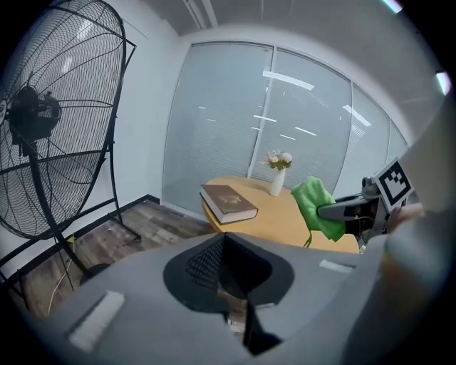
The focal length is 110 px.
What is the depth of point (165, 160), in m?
1.30
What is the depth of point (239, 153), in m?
1.12
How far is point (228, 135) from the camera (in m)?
1.10
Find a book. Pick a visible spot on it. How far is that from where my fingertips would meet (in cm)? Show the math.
Where the fingertips would meet: pixel (233, 230), depth ≈ 11.0 cm
Book: pixel (229, 202), depth ≈ 40.0 cm
Forward = object depth − fingertip depth = 40.0 − 11.0 = 29.0 cm
Right of the fingertips ≈ 0.3 cm
Down from the fingertips ≈ 2.6 cm
Distance = √(forward² + right² + down²) = √(29.0² + 0.3² + 2.6²) = 29.1 cm
